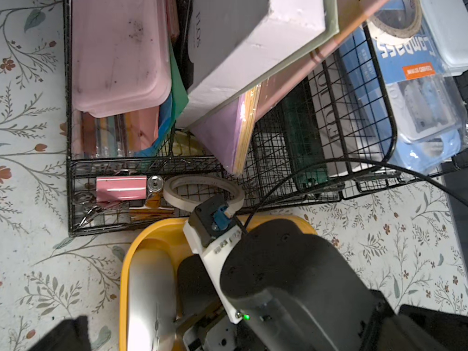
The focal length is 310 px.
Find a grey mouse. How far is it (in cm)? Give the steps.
Location: (152, 314)
Endpoints: (128, 310), (176, 311)
Apparent span = sqrt((176 - 128)^2 + (311 - 310)^2) = 48 px
Physical span: about 4.8 cm
Depth = focal length * physical span / apparent span = 310 * 4.8 / 48 = 31.0 cm
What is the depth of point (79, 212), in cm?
31.7
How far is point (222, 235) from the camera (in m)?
0.263
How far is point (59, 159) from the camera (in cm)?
33.5
